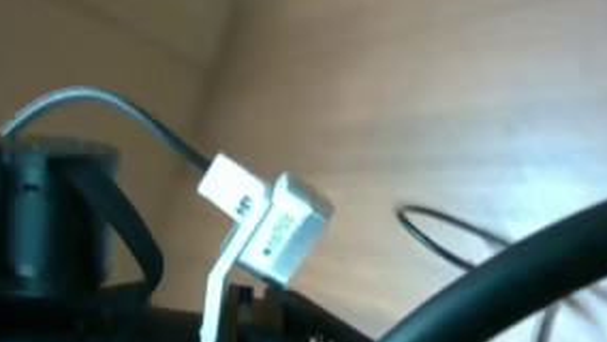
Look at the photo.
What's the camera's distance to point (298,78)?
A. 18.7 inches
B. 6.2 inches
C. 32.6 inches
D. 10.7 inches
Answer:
C. 32.6 inches
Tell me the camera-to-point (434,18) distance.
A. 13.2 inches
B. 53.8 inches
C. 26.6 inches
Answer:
C. 26.6 inches
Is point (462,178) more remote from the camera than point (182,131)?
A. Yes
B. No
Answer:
B. No
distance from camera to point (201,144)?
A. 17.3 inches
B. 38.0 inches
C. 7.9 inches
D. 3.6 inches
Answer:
B. 38.0 inches
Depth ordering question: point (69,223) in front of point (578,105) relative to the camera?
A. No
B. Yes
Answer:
B. Yes
